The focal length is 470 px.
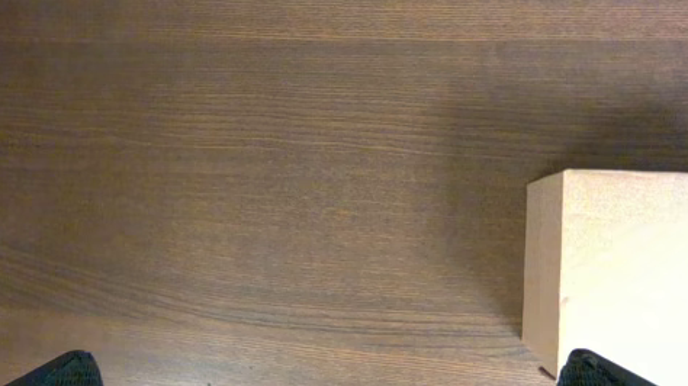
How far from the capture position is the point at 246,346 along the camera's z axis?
0.43 m

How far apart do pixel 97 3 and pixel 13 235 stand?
25.5 centimetres

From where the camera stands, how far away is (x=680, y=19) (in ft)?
1.31

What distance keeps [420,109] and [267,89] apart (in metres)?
0.14

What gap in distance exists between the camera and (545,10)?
418mm

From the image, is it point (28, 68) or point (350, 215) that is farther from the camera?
point (28, 68)

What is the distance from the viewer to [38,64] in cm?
48.8

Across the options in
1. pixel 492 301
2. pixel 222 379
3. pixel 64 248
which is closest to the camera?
pixel 492 301

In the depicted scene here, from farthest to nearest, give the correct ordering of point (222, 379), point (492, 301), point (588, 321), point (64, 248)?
point (64, 248), point (222, 379), point (492, 301), point (588, 321)

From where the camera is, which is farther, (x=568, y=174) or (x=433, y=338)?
(x=433, y=338)

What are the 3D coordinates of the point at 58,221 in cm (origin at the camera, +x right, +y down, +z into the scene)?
(-28.8, 2.9, 46.8)

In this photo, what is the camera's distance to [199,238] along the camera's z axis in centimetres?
44.4

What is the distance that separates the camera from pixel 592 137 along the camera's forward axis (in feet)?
1.32

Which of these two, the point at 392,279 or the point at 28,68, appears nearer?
the point at 392,279

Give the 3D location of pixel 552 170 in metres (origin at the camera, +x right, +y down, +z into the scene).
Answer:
(0.177, -0.019, 0.404)

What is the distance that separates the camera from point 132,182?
0.46 m

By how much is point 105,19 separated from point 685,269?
542mm

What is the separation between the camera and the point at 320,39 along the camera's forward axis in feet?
1.46

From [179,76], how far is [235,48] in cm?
6.3

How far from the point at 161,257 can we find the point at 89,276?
0.08 metres

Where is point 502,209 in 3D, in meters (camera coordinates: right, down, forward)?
(0.136, 0.015, 0.407)

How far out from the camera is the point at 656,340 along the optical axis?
0.925 ft

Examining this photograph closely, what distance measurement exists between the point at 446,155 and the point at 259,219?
179mm
